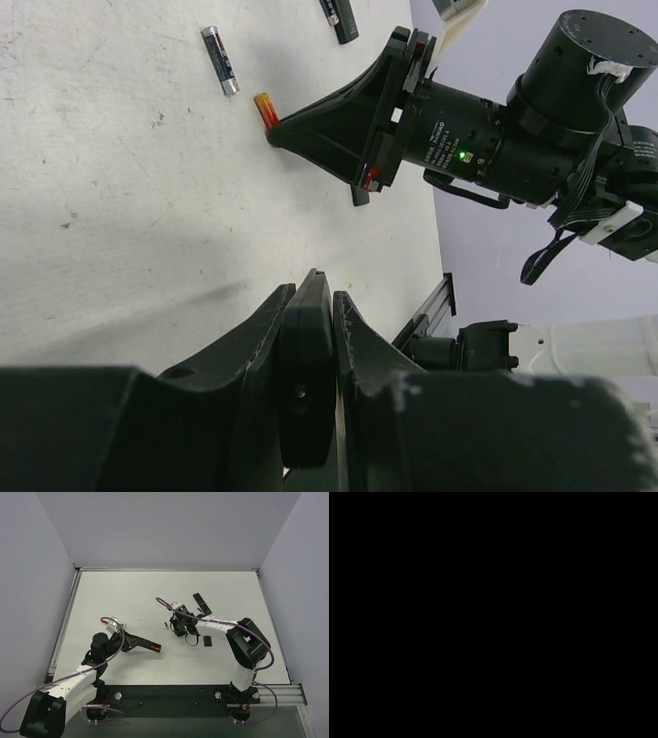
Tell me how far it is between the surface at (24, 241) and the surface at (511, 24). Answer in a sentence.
My estimate is 790 mm.

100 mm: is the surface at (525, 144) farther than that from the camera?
yes

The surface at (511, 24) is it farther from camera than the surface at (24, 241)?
yes

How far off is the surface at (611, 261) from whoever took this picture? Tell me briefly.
700 mm.

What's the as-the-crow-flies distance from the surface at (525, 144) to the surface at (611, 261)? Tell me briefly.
585 mm or so.

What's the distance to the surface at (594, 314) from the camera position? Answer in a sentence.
That's 731 mm.

